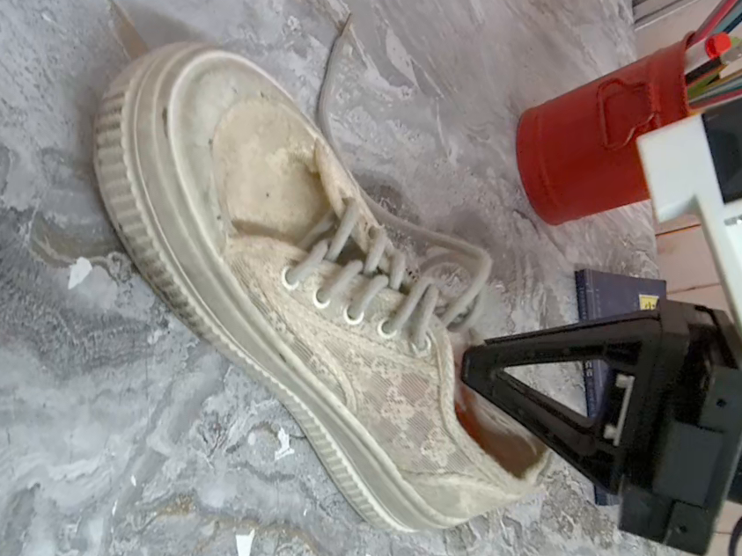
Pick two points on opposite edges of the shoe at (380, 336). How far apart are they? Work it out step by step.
True size ≈ 23.1 cm
Opposite edges: (131, 65), (525, 495)
Apparent size = √((525 − 131)² + (495 − 65)²) = 583 px
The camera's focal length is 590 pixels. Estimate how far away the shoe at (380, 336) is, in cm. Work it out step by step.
Depth = focal length × true size ÷ apparent size = 590 × 23.1 ÷ 583 = 23.4 cm
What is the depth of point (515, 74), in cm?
46.0
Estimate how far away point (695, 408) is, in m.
0.202
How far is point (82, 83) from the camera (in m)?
0.235
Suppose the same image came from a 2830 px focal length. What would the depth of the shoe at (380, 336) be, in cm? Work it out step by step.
Depth = focal length × true size ÷ apparent size = 2830 × 23.1 ÷ 583 = 112.1 cm
